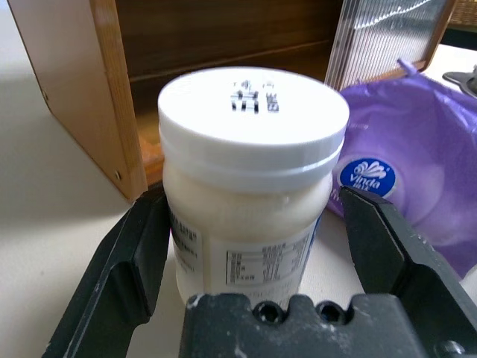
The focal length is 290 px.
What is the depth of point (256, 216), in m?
0.077
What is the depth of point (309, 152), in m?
0.068
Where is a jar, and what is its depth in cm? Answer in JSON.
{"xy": [252, 137], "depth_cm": 6.4}
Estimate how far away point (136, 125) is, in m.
0.151
